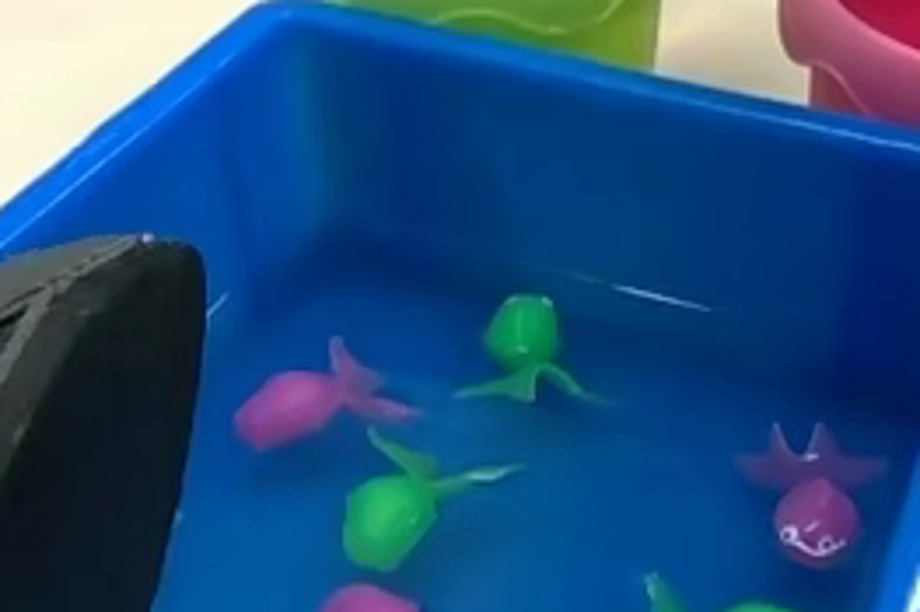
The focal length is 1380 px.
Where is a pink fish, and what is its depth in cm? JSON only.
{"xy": [299, 403], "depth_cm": 31.6}
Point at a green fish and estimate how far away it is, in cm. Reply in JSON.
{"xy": [393, 508], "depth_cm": 28.4}
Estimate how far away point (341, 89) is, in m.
0.336
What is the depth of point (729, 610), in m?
0.276
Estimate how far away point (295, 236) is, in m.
0.356
